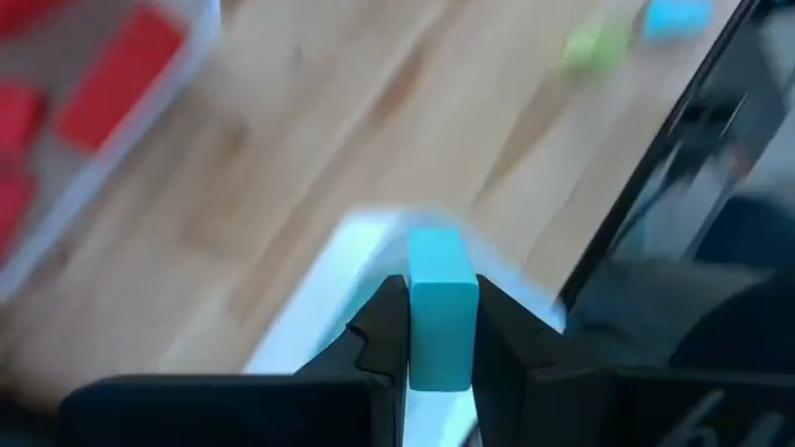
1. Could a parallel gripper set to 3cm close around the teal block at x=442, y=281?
Yes
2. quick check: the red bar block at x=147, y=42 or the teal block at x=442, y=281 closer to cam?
The teal block
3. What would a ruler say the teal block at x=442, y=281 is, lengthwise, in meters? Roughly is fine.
0.04m
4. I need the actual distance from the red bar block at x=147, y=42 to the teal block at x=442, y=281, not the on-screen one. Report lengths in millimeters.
177mm
